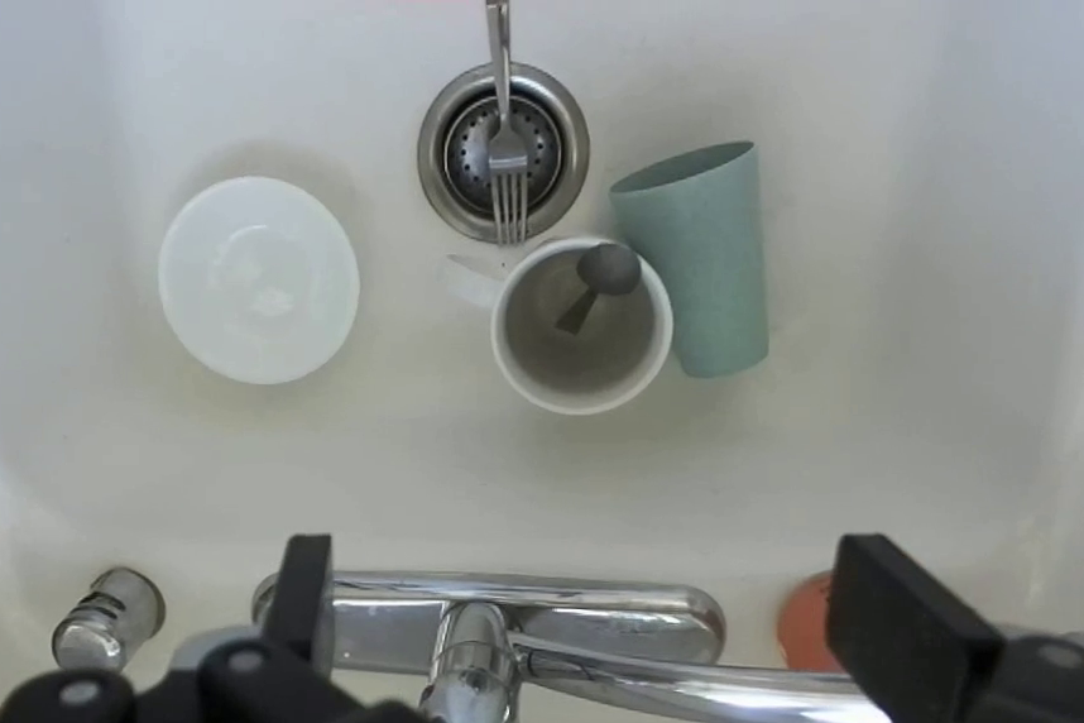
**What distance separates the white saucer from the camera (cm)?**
about 63.4 centimetres

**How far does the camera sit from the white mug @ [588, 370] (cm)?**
about 57.4 centimetres

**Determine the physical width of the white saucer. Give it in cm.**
about 13.5 centimetres

